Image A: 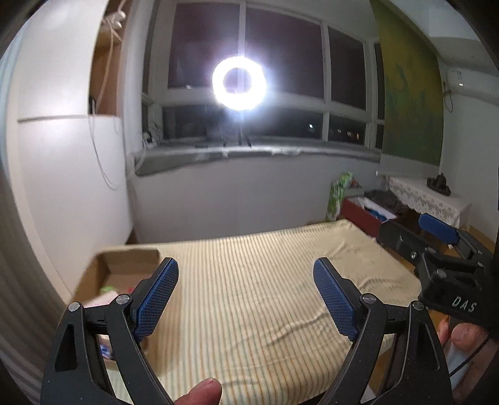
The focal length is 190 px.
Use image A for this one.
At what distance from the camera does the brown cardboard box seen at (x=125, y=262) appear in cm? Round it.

35 cm

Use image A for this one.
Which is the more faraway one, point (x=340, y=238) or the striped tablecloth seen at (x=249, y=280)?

point (x=340, y=238)

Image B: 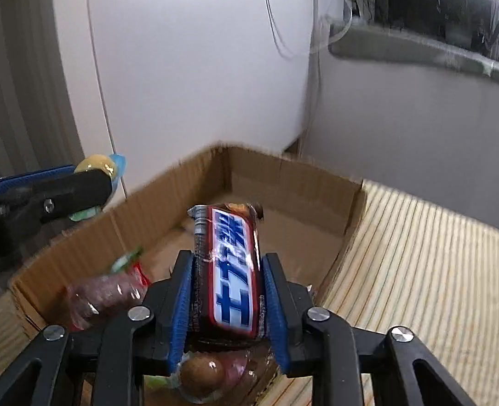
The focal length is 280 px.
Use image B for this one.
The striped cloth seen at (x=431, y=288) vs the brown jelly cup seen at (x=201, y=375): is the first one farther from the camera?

yes

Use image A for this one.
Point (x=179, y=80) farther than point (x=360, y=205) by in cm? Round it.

31 cm

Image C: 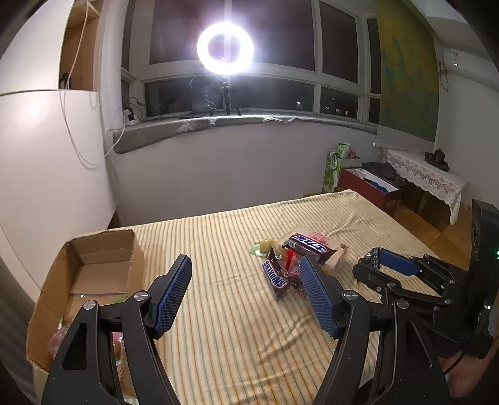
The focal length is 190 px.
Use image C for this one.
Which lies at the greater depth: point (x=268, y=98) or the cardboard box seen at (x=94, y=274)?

point (x=268, y=98)

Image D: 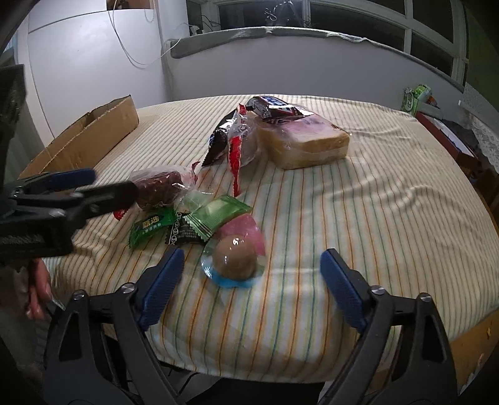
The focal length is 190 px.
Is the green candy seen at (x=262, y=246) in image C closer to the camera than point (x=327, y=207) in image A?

yes

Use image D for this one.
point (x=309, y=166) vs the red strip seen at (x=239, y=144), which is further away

point (x=309, y=166)

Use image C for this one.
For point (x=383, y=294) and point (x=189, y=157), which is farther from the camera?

point (x=189, y=157)

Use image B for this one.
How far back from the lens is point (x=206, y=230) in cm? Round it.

11 cm

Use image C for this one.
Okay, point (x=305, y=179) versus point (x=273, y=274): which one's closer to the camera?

point (x=273, y=274)

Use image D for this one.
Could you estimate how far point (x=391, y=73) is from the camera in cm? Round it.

49 cm

